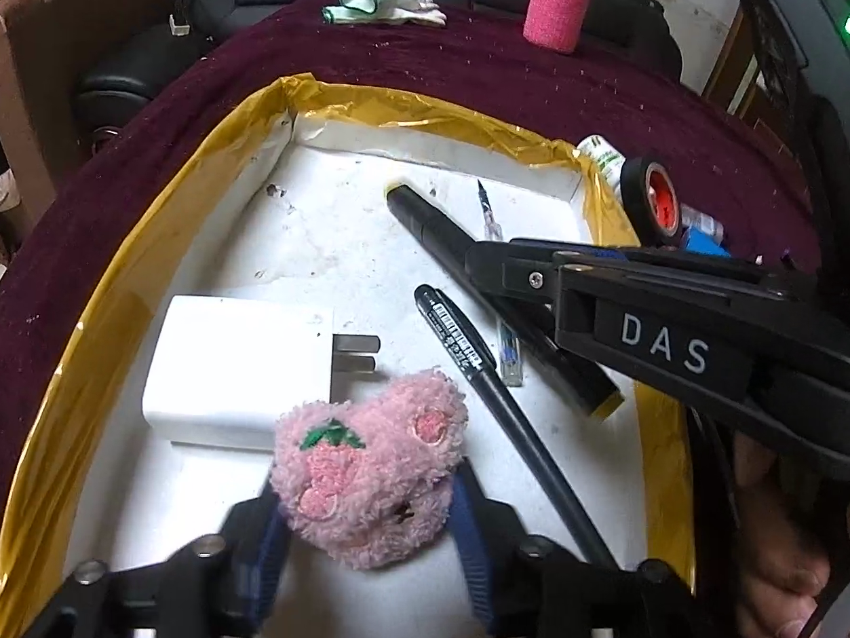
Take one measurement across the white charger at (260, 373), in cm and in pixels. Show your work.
Real size: about 4.6 cm
Edges: (252, 448), (268, 302)
Size in pixels = sqrt((268 - 252)^2 + (448 - 302)^2) = 147 px
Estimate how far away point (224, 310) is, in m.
0.128
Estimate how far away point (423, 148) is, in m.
0.217
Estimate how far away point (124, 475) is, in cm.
11.9
